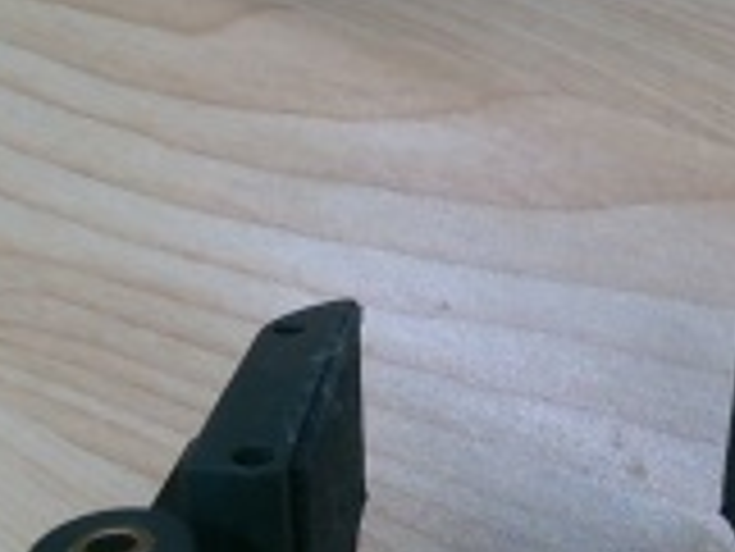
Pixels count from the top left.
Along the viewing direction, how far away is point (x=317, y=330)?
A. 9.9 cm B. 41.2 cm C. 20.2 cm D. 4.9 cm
A

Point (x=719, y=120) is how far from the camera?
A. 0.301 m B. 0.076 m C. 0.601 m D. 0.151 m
D

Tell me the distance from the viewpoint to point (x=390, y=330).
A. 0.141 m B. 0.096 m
A

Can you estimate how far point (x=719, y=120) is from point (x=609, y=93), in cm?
1.8 cm

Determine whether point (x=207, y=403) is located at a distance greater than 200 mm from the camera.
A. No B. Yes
A

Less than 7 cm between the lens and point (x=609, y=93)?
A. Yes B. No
B

